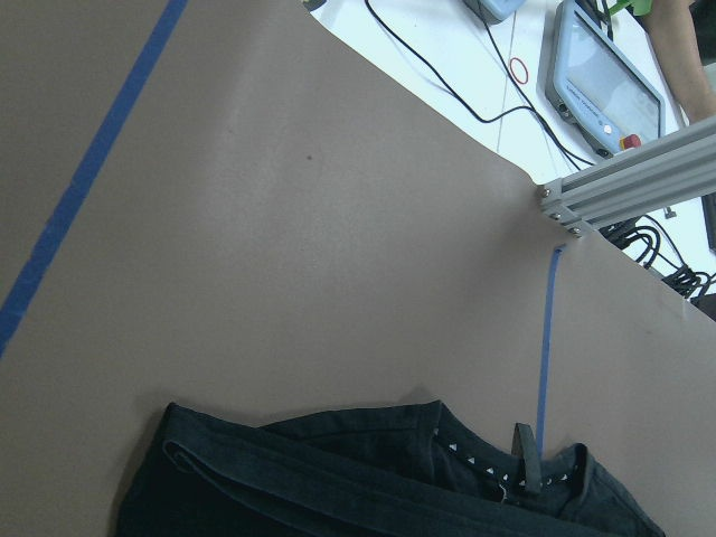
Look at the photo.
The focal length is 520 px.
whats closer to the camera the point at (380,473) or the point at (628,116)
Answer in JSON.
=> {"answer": "point at (380,473)"}
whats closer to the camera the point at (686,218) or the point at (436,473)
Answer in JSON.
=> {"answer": "point at (436,473)"}
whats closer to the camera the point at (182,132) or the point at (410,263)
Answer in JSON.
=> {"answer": "point at (182,132)"}
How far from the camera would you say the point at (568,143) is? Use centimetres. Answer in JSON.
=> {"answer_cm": 80.4}
